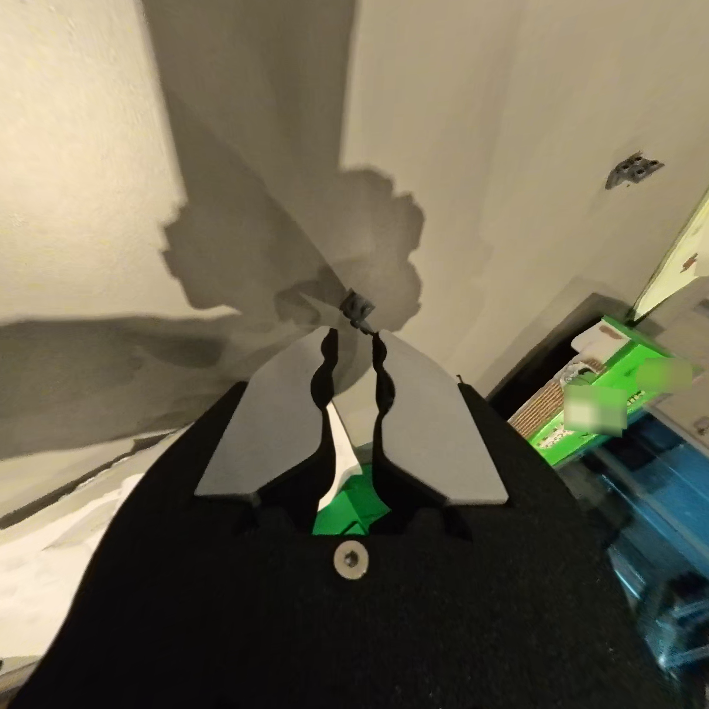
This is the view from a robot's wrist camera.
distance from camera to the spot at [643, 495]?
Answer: Maybe 309.4 centimeters.
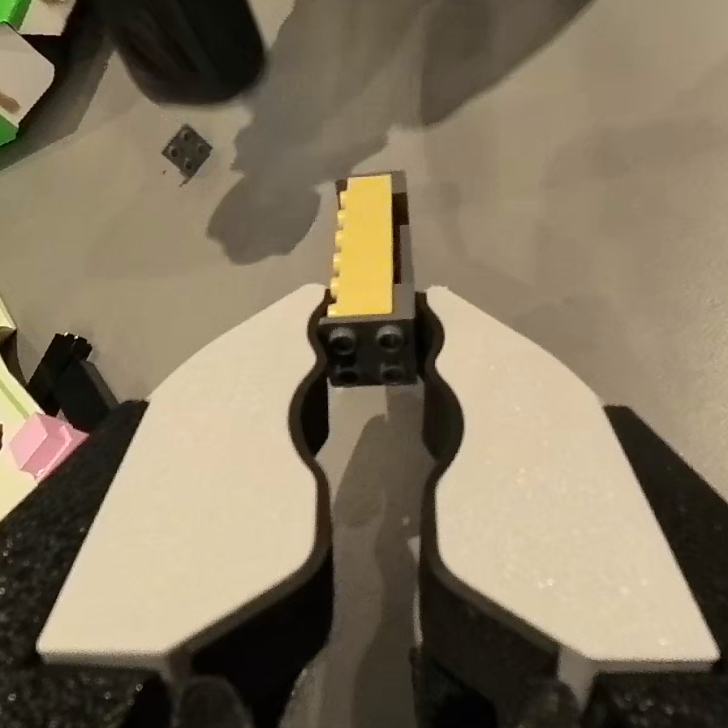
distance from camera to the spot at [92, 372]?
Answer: Maybe 24.2 centimeters.
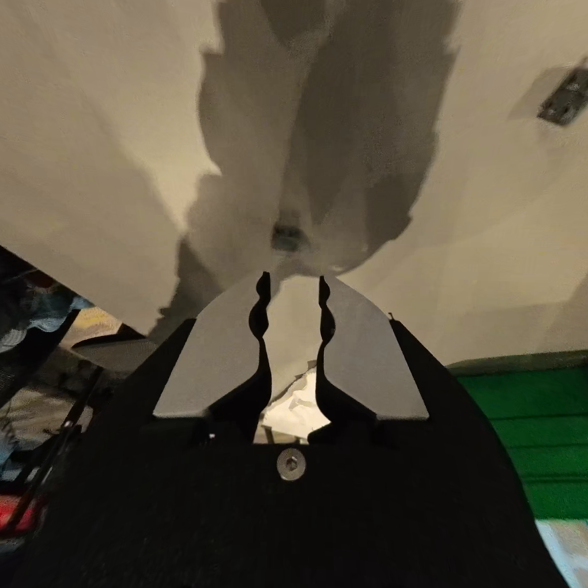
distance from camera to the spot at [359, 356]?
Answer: Maybe 7.8 centimeters.
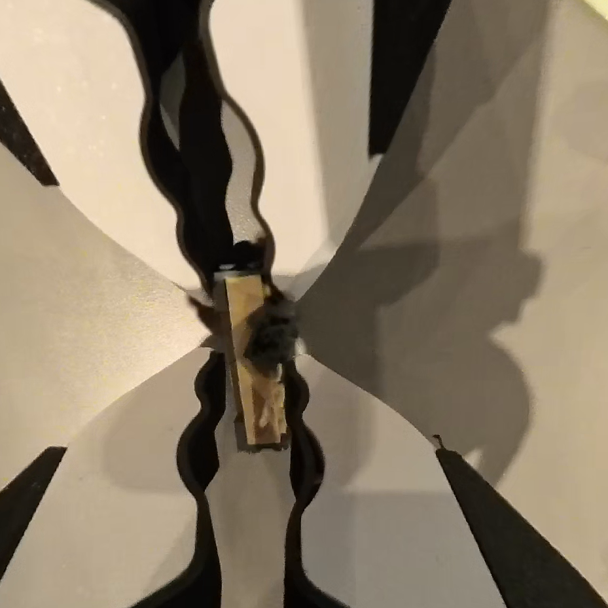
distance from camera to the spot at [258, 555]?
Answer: Maybe 17.2 centimeters.
